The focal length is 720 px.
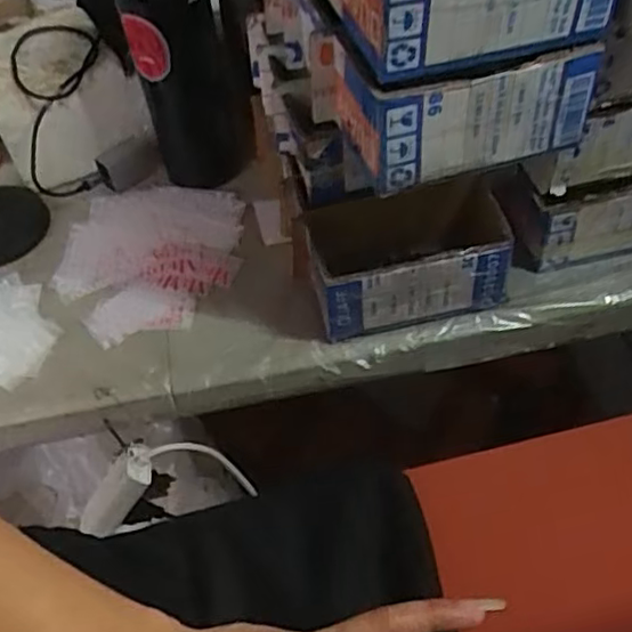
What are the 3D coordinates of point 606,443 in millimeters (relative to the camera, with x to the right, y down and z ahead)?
(154, 67, 378)

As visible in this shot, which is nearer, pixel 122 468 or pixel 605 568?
pixel 605 568

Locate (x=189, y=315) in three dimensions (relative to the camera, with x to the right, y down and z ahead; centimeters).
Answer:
(-11.4, 0.0, 64.7)

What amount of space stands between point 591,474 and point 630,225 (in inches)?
12.68

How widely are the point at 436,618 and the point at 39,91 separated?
625 millimetres

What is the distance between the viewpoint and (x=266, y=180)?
74.3 cm

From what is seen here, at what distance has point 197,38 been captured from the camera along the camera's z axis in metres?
0.670

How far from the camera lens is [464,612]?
30.0 cm

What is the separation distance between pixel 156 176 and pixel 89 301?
6.45 inches

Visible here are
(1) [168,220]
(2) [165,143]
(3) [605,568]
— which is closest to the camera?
(3) [605,568]

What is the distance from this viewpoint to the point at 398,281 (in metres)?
0.556

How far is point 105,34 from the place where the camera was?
2.501ft

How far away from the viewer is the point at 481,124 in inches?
17.83

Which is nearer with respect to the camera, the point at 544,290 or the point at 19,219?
the point at 544,290

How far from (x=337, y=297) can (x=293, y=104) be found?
17.5cm

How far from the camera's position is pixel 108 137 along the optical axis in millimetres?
746

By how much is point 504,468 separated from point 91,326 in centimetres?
40.9

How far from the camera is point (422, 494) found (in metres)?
0.362

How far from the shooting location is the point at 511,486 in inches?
14.38

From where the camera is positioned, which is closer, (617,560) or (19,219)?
(617,560)

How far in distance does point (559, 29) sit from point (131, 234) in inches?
17.48

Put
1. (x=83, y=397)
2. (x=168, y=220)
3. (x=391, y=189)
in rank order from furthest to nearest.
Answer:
(x=168, y=220), (x=83, y=397), (x=391, y=189)

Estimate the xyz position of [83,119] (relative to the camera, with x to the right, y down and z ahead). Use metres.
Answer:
(-0.237, -0.201, 0.737)
